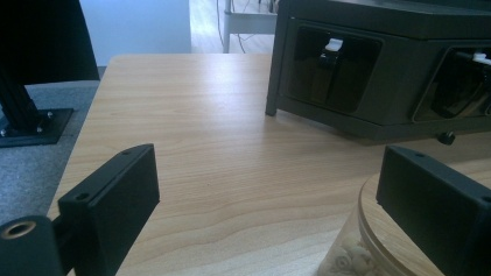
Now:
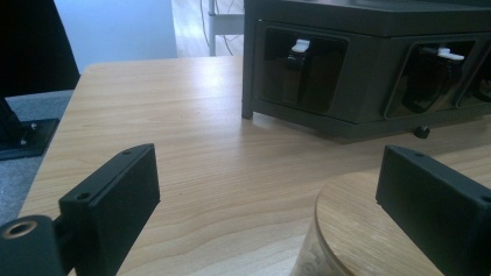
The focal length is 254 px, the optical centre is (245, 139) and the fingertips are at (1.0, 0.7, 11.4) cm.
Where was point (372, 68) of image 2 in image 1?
[405, 70]
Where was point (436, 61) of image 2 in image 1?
[471, 65]
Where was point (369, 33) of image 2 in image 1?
[405, 34]
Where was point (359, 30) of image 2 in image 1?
[395, 32]
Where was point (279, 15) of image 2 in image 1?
[313, 14]
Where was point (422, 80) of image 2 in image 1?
[454, 85]
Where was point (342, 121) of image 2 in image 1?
[368, 122]
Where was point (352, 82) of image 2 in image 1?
[383, 83]
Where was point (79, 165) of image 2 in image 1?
[109, 152]
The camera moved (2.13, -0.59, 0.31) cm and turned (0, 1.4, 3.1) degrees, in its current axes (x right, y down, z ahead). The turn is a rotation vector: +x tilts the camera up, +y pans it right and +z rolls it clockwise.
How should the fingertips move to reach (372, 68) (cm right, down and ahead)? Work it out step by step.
In image 1: (405, 70)
Lens distortion: small
Without the rotation = (405, 70) rotated by (0, -1.4, -3.1) degrees = (393, 63)
Shift in x = 393 - 372 = 21 px
Pixels from centre = 393 - 245 = 148 px
Depth = (focal length * move right - pixels from centre * move ahead) / shift = (254 * 2.13 - 148 * 0.31) / 21 = (541.02 - 45.88) / 21 = 495.14 / 21 = 23.6 cm
Right of the camera = (x - centre x) * depth / focal length = (372 - 245) * 23.6 / 254 = 11.8 cm
Down from the camera = (y - centre y) * depth / focal length = (68 - 139) * 23.6 / 254 = -6.6 cm
Offset = (right, down, depth) - fingertips = (11.8, -6.6, 23.6) - (1.0, 0.7, 11.4) = (10.8, -7.3, 12.2) cm
Would closing now pinch that exact spot? no
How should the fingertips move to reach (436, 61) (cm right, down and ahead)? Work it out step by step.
In image 1: (471, 65)
Lens distortion: small
Without the rotation = (471, 65) rotated by (0, -1.4, -3.1) degrees = (456, 55)
Shift in x = 456 - 436 = 20 px
Pixels from centre = 456 - 245 = 211 px
Depth = (focal length * move right - pixels from centre * move ahead) / shift = (254 * 2.13 - 211 * 0.31) / 20 = (541.02 - 65.41) / 20 = 475.61 / 20 = 23.8 cm
Right of the camera: about 18.1 cm
Down from the camera: about -7.5 cm
Offset = (right, down, depth) - fingertips = (18.1, -7.5, 23.8) - (1.0, 0.7, 11.4) = (17.1, -8.2, 12.4) cm
Would closing now pinch that exact spot? no
